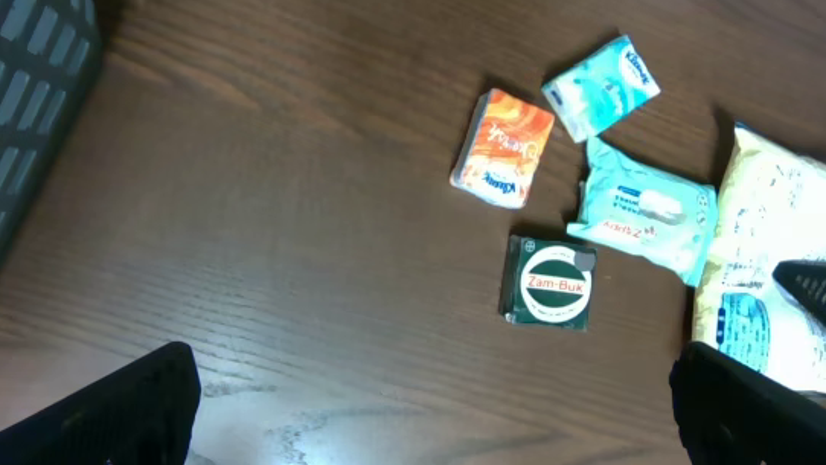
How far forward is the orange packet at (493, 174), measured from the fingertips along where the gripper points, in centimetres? Approx. 25.0 centimetres
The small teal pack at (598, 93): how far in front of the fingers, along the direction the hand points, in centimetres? Approx. 29.3 centimetres
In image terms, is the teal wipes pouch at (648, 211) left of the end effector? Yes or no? No
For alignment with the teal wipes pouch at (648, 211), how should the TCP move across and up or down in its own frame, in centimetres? 16.3 centimetres to the right, 10.0 centimetres down
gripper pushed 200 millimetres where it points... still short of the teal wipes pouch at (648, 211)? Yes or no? Yes
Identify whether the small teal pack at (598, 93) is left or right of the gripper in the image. Right
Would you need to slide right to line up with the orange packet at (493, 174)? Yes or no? Yes
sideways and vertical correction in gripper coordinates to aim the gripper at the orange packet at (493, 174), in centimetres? 4.4 centimetres to the right, 6.8 centimetres down
